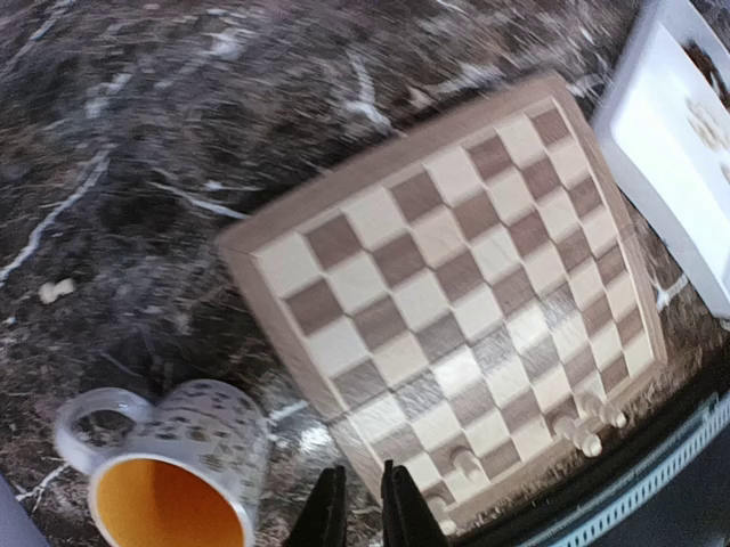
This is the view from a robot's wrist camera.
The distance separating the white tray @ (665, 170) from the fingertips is 0.394 meters.
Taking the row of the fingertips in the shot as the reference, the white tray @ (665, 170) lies above it.
